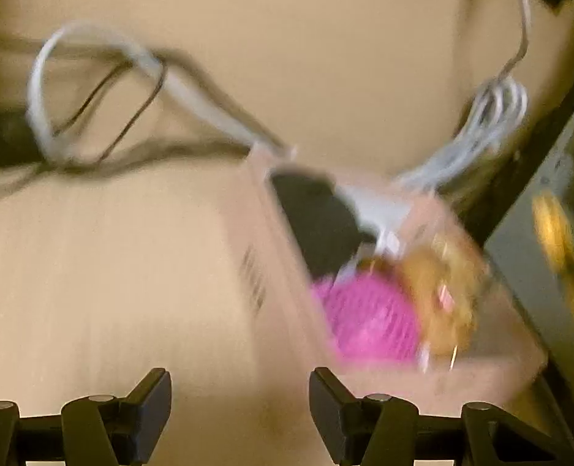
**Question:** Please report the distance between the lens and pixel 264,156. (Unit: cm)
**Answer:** 33.9

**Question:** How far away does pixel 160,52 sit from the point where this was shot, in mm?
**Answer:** 344

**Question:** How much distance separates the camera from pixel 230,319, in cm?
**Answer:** 28.7

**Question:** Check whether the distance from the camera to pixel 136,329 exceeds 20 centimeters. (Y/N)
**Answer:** Y.

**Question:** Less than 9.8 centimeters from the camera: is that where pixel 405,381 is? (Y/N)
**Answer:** N.

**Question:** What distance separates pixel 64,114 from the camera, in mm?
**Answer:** 351

